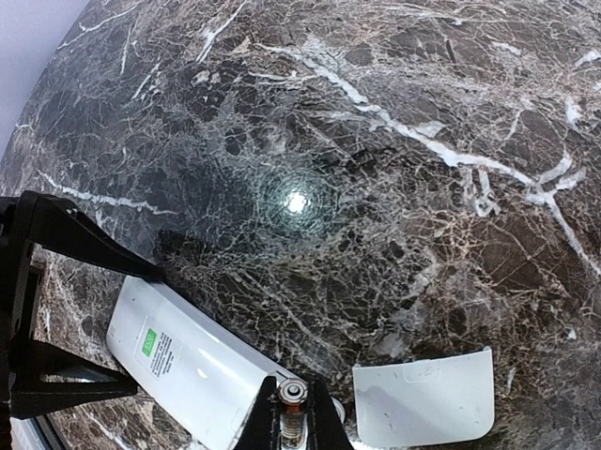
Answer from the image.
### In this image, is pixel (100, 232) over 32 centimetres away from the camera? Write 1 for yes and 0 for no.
0

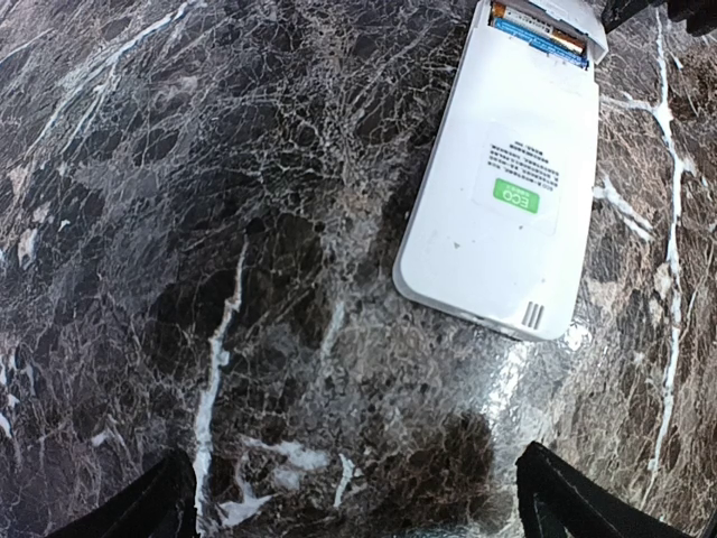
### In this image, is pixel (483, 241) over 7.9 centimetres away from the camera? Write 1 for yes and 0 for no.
1

